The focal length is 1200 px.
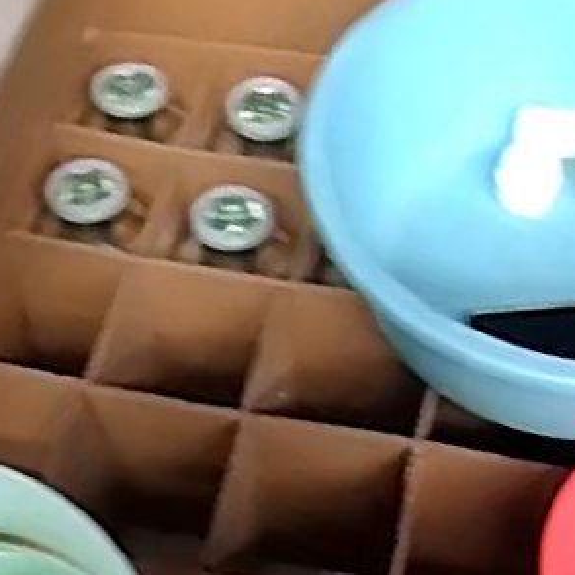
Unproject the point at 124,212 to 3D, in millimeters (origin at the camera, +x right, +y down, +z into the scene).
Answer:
(-123, -55, 926)

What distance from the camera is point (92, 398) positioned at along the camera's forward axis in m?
0.80

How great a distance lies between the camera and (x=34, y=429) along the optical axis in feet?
2.86

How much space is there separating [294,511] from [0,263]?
302mm

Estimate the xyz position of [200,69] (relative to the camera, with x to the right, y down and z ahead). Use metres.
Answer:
(-0.070, -0.174, 1.007)

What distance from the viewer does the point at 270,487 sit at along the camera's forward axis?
775 mm

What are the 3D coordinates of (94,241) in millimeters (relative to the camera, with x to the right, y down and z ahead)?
(-147, -34, 935)

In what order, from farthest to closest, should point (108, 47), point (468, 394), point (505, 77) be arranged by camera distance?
1. point (108, 47)
2. point (505, 77)
3. point (468, 394)

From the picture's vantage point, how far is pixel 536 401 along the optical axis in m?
0.74

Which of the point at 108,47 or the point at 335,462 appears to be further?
the point at 108,47

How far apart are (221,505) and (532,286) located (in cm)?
27.7

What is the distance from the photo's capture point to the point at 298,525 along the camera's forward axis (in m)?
0.78

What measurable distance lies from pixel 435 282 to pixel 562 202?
0.390 ft

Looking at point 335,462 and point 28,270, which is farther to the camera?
point 28,270

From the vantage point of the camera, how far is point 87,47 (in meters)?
1.00

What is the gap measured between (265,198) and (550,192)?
0.21 metres

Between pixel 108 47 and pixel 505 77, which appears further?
pixel 108 47

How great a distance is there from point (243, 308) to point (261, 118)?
7.11 inches

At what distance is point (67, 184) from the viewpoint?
92.4 centimetres

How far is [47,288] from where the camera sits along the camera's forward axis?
91.1cm

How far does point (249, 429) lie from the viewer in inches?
30.77

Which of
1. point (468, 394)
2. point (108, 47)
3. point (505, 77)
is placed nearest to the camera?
point (468, 394)

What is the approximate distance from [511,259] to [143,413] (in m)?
0.29
